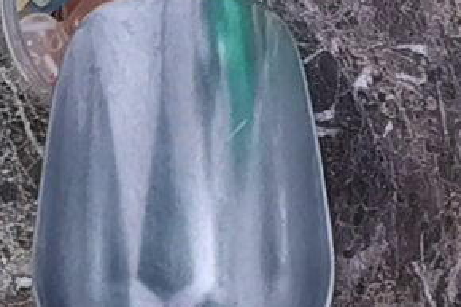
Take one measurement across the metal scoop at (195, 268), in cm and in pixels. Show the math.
True size ≈ 5.7 cm
Opposite edges: (35, 268), (333, 268)
Size in the image = 333 − 35 = 298 px
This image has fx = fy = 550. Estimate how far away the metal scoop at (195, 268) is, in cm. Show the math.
Depth = focal length × true size ÷ size in the image = 550 × 5.7 ÷ 298 = 10.5 cm
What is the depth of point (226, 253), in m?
0.098
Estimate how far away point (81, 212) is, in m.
0.102
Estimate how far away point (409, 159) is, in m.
0.280
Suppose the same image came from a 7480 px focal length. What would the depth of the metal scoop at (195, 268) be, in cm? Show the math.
Depth = focal length × true size ÷ size in the image = 7480 × 5.7 ÷ 298 = 143.1 cm
